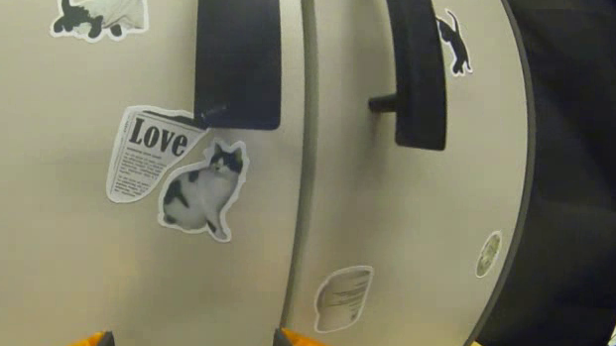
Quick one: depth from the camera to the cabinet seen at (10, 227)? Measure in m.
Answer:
0.106 metres
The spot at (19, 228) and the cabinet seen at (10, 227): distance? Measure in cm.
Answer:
0.6 centimetres
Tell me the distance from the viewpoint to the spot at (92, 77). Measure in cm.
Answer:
11.8 centimetres
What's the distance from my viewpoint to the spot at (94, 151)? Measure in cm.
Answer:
12.3 centimetres
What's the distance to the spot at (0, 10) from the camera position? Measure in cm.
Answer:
8.6 centimetres
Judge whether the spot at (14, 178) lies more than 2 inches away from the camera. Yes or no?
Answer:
yes
